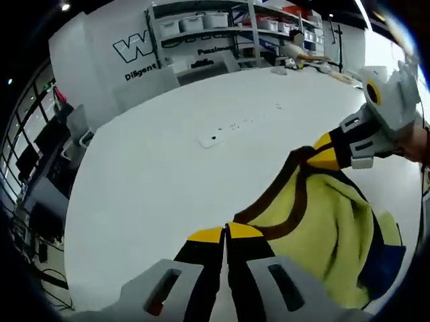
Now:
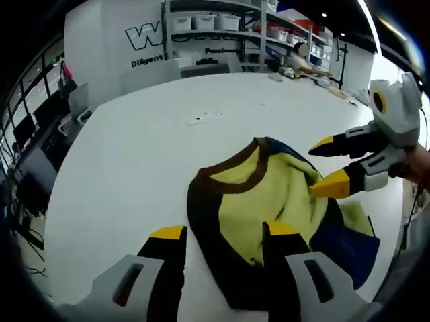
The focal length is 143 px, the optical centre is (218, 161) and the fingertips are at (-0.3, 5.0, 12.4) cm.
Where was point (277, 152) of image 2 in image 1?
[316, 175]
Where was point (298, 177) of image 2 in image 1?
[345, 205]
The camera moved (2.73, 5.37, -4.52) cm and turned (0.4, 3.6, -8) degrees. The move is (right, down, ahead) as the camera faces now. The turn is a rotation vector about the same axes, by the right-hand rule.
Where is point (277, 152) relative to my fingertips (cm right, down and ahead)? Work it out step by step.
In image 1: (316, 175)
Lens distortion: too large to triangulate
Estimated depth: about 22.4 cm
Right of the camera: about 9.9 cm
Down from the camera: about -1.4 cm
From the fingertips = (right, down, depth) - fingertips = (9.9, -1.4, 22.4) - (-0.3, 5.0, 12.4) = (10.2, -6.4, 10.0) cm
Between the fingers? no
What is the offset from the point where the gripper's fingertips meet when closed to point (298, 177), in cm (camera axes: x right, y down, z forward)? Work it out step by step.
In image 1: (345, 205)
Lens distortion: too large to triangulate
Estimated depth: about 18.1 cm
Right of the camera: about 11.6 cm
Down from the camera: about 2.3 cm
From the fingertips = (right, down, depth) - fingertips = (11.6, 2.3, 18.1) - (-0.3, 5.0, 12.4) = (11.9, -2.7, 5.7) cm
Between the fingers? no
